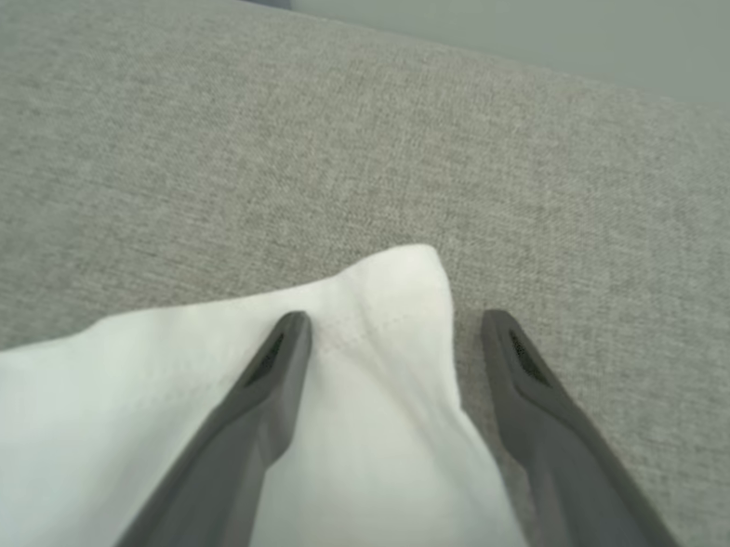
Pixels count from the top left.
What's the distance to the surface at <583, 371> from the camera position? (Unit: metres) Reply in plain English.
From where the picture was taken, the surface at <583, 371> is about 0.107 meters away.
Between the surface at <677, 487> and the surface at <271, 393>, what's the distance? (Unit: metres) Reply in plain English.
A string stretched from the surface at <677, 487> to the surface at <271, 393> would measure 0.090 meters.
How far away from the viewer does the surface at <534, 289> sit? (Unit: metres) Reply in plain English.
The surface at <534, 289> has a depth from the camera of 0.116 meters.
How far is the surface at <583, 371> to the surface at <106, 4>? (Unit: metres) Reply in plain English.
The distance separating the surface at <583, 371> and the surface at <106, 4> is roughly 0.183 meters.
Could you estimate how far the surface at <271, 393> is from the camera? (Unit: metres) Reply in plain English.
The surface at <271, 393> is at a depth of 0.080 meters.
